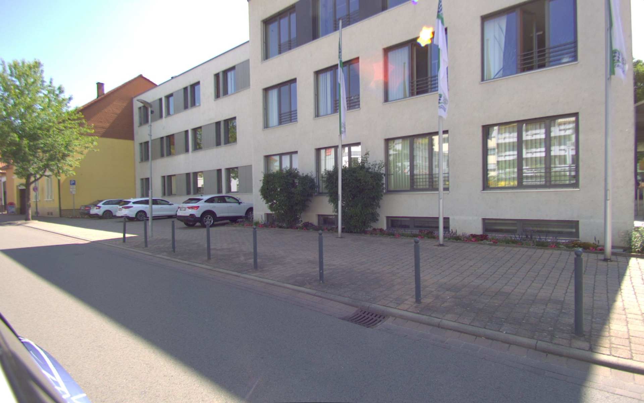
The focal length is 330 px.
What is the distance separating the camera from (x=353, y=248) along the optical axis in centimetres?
922

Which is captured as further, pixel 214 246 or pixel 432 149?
pixel 432 149

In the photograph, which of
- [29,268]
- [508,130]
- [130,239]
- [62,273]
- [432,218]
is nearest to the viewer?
[62,273]

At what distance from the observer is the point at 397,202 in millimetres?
12048

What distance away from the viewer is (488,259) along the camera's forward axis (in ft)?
23.5

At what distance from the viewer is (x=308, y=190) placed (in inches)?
525

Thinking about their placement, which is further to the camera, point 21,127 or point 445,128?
point 21,127

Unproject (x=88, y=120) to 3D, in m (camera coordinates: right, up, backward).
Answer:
(-20.20, 6.90, -29.56)

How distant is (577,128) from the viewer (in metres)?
8.86

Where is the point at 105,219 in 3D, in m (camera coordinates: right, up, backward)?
(-15.79, -1.39, -24.93)

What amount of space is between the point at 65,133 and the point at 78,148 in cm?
617

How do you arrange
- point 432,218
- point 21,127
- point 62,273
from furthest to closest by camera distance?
point 21,127 > point 432,218 > point 62,273

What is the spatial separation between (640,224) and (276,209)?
1094cm

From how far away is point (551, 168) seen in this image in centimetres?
927

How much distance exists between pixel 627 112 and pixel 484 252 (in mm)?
4832

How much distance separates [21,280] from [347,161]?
28.6ft

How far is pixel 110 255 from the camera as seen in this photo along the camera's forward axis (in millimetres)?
9437

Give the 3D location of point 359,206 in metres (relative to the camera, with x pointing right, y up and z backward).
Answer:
(1.43, -0.20, -11.15)

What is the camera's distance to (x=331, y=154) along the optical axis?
573 inches

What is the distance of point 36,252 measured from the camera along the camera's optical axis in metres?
10.1

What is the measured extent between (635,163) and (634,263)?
120 inches

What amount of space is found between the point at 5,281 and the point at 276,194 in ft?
27.9

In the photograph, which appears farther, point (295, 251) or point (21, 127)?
point (21, 127)
